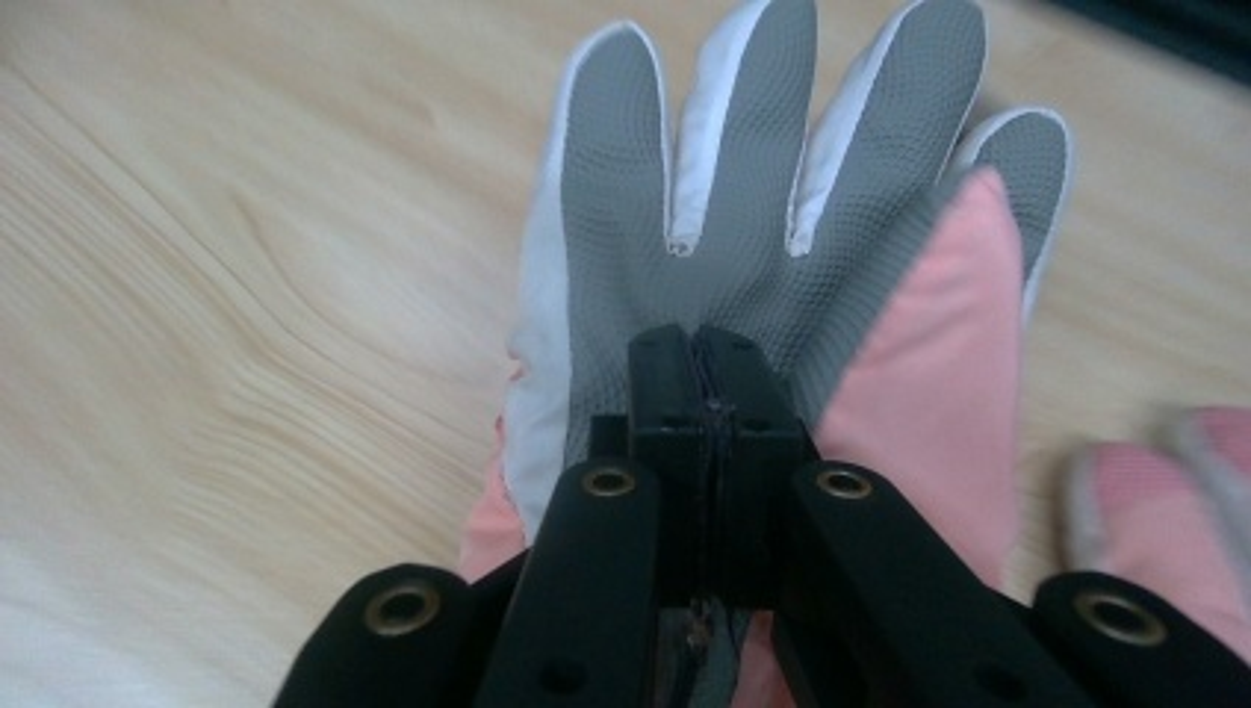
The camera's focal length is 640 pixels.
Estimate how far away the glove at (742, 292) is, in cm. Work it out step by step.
Actual span ≈ 9.8 cm
Endpoints: (524, 260), (1020, 333)
Span in pixels = √((1020 - 524)² + (333 - 260)²) = 501 px
Distance from the camera = focal length × actual span / span in pixels = 640 × 9.8 / 501 = 12.5 cm
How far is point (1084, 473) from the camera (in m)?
0.153
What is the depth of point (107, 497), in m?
0.146
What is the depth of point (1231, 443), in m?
0.149
